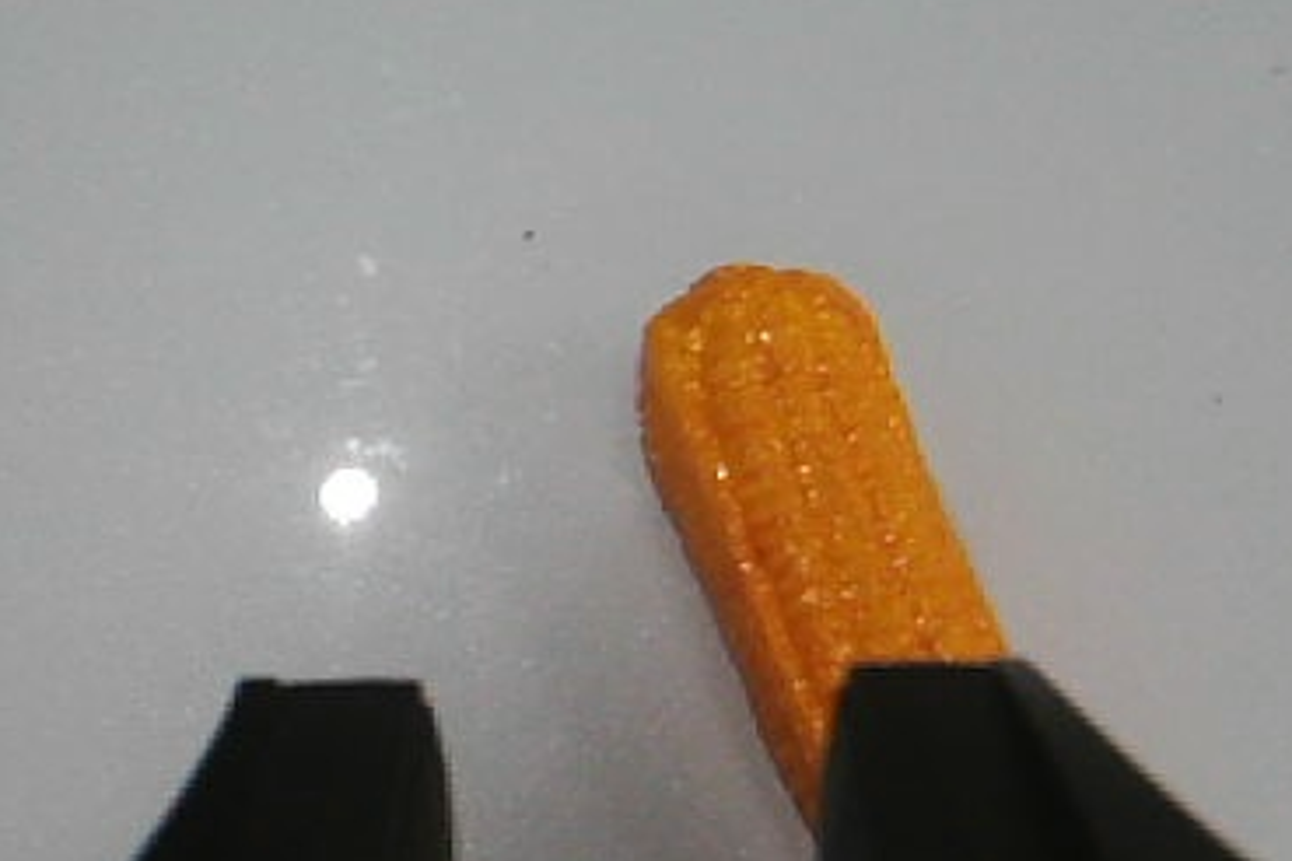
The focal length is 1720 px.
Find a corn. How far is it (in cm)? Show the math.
Position in the image: (782, 442)
Endpoints: (699, 572), (929, 478)
Size in the image = √((929 − 699)² + (572 − 478)²) = 248 px
True size ≈ 4.2 cm
Depth = focal length × true size / size in the image = 1720 × 4.2 / 248 = 29.1 cm
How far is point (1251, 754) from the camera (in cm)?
29.0
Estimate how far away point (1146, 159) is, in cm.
36.2
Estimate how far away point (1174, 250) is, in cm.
34.9
